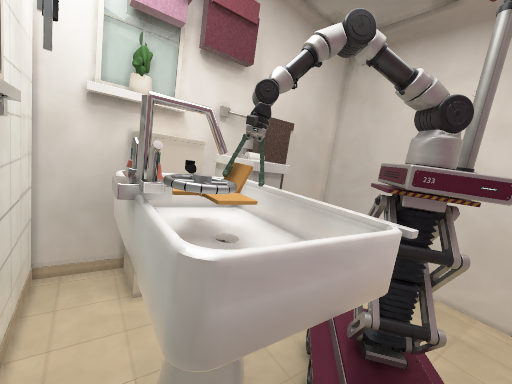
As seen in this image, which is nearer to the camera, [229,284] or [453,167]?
[229,284]

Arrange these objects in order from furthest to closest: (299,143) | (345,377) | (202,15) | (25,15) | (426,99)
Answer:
(299,143)
(202,15)
(25,15)
(345,377)
(426,99)

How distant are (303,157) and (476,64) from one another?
1.558m

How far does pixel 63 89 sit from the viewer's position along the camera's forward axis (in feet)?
4.714

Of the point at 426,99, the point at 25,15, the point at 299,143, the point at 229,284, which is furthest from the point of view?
the point at 299,143

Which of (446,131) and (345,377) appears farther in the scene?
(345,377)

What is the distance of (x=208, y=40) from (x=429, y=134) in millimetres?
1583

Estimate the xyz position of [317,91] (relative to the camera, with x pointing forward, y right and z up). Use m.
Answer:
(2.602, 0.664, 1.085)

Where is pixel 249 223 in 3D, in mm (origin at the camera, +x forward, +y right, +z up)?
(826, -22, -108)

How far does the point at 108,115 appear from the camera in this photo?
5.212ft

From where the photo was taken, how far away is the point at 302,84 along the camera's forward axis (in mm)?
2465

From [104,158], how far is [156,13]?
1.001 meters

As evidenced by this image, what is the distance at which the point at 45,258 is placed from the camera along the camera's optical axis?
1.553m

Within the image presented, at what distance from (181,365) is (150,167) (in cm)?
29.7

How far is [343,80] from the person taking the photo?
110.18 inches

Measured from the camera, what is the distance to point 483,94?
831mm

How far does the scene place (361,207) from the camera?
2604 mm

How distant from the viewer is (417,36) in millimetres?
2213

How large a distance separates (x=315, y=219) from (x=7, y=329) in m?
1.403

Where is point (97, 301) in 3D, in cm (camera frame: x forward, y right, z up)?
(142.2, -93.5, -64.6)

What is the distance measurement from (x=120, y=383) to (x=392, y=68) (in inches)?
60.03

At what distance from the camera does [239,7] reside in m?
1.775

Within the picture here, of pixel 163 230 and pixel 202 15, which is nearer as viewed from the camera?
pixel 163 230
